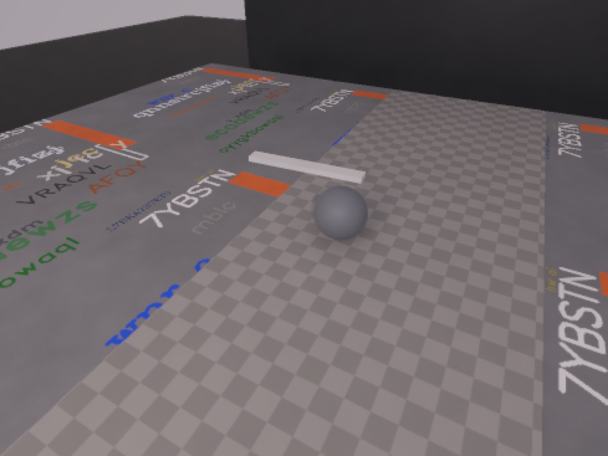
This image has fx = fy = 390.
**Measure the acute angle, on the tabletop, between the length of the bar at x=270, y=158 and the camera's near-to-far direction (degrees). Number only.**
67

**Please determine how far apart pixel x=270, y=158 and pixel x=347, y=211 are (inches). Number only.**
5.9

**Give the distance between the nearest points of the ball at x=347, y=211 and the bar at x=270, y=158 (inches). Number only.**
2.4

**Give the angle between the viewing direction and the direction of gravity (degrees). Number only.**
53

